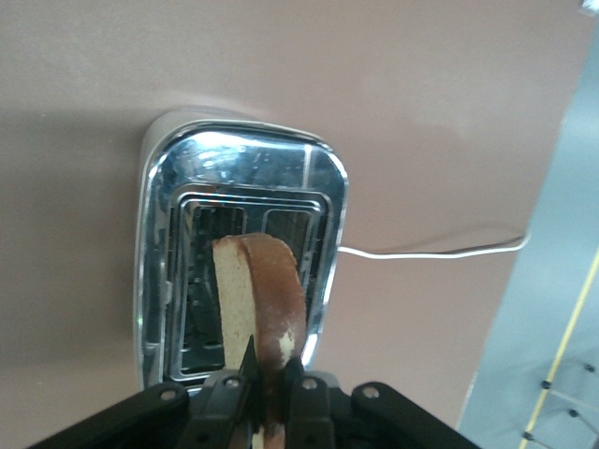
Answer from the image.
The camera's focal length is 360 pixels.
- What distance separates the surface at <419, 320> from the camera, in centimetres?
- 65.3 cm.
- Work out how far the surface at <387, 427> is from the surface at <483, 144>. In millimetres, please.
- 577 mm.
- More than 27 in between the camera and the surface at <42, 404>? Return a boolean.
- False
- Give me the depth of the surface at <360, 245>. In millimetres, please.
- 546 mm.
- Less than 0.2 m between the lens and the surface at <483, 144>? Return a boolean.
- False
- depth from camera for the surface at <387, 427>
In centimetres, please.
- 9.9 cm.
